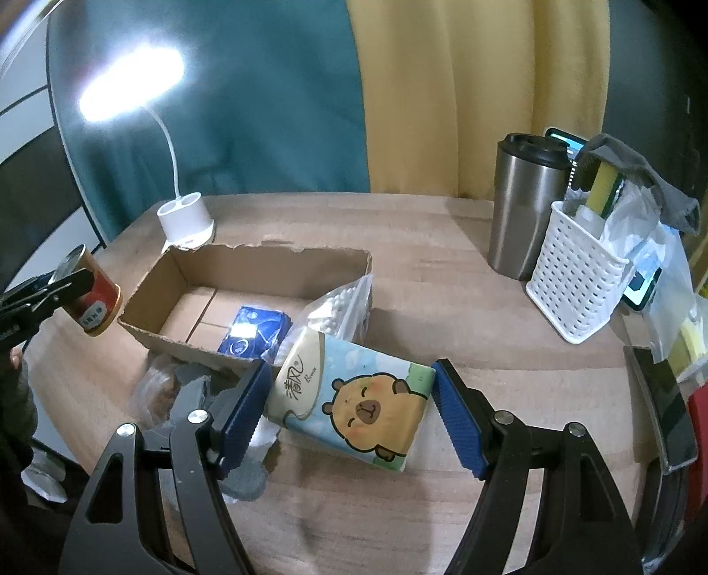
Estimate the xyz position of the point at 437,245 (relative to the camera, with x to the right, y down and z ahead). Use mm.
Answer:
(121, -60, 355)

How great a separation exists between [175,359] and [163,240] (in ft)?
1.13

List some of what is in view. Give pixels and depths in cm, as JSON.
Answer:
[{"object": "white perforated basket", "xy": [575, 283], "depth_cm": 19.1}, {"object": "blue packet", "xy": [255, 332], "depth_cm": 24.5}, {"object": "box", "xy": [266, 261], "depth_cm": 27.4}, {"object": "steel tumbler", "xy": [522, 208], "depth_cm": 23.2}, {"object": "tissue pack", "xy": [354, 398], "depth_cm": 10.2}]

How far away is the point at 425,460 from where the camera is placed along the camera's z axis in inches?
6.68

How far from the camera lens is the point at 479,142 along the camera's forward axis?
368 mm

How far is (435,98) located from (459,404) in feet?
1.35

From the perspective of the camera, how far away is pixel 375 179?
0.47 metres

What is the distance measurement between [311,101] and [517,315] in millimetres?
434

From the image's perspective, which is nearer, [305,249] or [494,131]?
[305,249]

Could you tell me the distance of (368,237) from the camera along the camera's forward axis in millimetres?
384

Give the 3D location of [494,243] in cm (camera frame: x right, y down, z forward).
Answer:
(17.7, -5.6, 29.4)

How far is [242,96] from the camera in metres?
0.37

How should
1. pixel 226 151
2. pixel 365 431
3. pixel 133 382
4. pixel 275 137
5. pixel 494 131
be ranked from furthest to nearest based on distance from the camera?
pixel 226 151 → pixel 275 137 → pixel 494 131 → pixel 133 382 → pixel 365 431

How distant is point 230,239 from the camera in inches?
16.50

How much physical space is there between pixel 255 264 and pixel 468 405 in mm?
254

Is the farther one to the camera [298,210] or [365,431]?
[298,210]

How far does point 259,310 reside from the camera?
0.882 feet

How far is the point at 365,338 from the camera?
0.848ft
